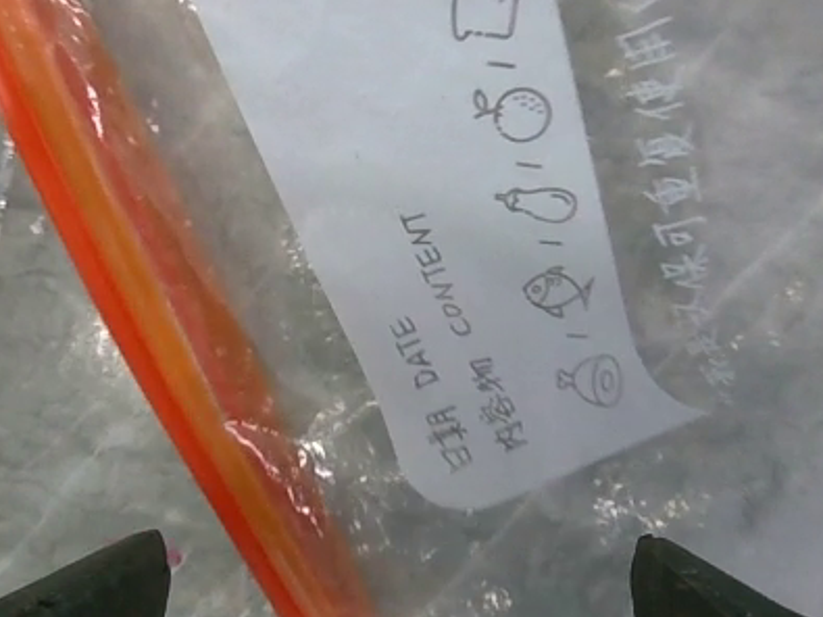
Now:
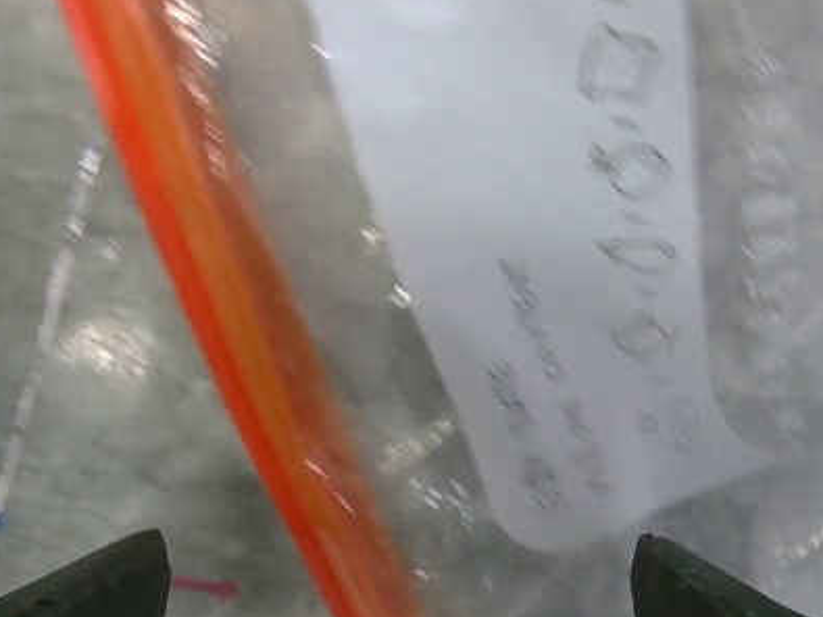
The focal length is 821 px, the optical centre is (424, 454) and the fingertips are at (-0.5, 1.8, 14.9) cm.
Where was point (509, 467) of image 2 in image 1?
[418, 426]
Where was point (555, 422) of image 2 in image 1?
[464, 379]
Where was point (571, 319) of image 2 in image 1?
[476, 273]
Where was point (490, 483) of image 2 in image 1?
[398, 442]
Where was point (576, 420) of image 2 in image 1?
[486, 376]
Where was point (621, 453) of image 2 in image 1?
[538, 409]
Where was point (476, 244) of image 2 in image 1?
[368, 199]
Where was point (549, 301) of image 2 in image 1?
[451, 254]
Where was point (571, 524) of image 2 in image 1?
[486, 482]
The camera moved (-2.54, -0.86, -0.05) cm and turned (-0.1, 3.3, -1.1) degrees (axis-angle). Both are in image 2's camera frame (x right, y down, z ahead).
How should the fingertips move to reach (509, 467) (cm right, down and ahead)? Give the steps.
Same point in image 1: (418, 426)
Lens distortion: small
Corrected for the turn = (418, 426) rotated by (0.1, -3.3, 1.1) degrees = (371, 424)
Disparity in x = 371 - 509 = -138 px
Pixels from centre = 371 - 424 = -53 px
Depth = (focal length * move right - pixels from centre * move ahead) / disparity = (821 * (-2.54) - (-53) * (-0.05)) / (-138) = (-2085.34 - 2.65) / (-138) = -2087.99 / (-138) = 15.1 cm
Right of the camera = (x - centre x) * depth / focal length = (509 - 424) * 15.1 / 821 = 1.6 cm
Down from the camera = (y - centre y) * depth / focal length = (467 - 454) * 15.1 / 821 = 0.2 cm
From the fingertips = (right, down, depth) - fingertips = (1.6, 0.2, 15.1) - (-0.5, 1.8, 14.9) = (2.1, -1.6, 0.2) cm
Between the fingers? maybe
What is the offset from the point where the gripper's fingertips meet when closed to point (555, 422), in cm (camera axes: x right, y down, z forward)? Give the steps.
Same point in image 1: (464, 379)
Lens distortion: small
Corrected for the turn = (464, 379) rotated by (0.1, -3.3, 1.1) degrees = (418, 378)
Disparity in x = 418 - 555 = -137 px
Pixels from centre = 418 - 424 = -6 px
Depth = (focal length * move right - pixels from centre * move ahead) / disparity = (821 * (-2.54) - (-6) * (-0.05)) / (-137) = (-2085.34 - 0.3) / (-137) = -2085.64 / (-137) = 15.2 cm
Right of the camera = (x - centre x) * depth / focal length = (555 - 424) * 15.2 / 821 = 2.4 cm
Down from the camera = (y - centre y) * depth / focal length = (422 - 454) * 15.2 / 821 = -0.6 cm
From the fingertips = (right, down, depth) - fingertips = (2.4, -0.6, 15.2) - (-0.5, 1.8, 14.9) = (2.9, -2.4, 0.3) cm
Between the fingers? no
